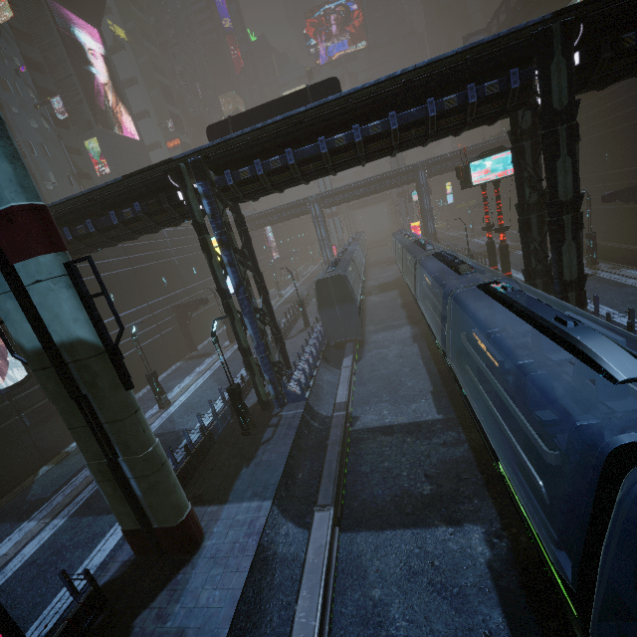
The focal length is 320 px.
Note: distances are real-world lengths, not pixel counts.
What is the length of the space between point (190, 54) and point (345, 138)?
94.6m

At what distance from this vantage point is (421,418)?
14258 millimetres

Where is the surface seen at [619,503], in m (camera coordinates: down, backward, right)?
(2.36, -4.07, 3.85)

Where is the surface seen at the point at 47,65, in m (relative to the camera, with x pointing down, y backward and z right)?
(-30.79, -38.72, -32.97)

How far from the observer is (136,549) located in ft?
32.0

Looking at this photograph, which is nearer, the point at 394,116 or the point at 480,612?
the point at 480,612

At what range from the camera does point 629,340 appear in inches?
509

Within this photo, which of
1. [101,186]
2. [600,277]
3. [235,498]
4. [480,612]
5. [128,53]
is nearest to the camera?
[480,612]

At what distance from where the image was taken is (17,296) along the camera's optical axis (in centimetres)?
734

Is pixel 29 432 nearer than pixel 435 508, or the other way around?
pixel 435 508

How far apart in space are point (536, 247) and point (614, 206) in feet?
70.9

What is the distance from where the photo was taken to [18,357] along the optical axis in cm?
856

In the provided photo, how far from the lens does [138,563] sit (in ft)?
31.9

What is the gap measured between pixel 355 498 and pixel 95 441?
27.4 feet

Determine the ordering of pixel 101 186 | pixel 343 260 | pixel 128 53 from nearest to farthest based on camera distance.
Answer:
1. pixel 101 186
2. pixel 343 260
3. pixel 128 53

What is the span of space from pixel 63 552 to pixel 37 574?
75 centimetres

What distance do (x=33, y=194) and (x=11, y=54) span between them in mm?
44472

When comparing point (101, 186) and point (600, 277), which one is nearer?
point (101, 186)

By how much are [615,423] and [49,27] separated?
60.4 m

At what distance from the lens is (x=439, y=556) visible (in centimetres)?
864

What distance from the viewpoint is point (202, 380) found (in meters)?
23.1

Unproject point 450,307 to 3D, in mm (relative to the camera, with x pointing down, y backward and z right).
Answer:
(-414, -11508, 4765)

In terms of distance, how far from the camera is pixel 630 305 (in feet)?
54.4
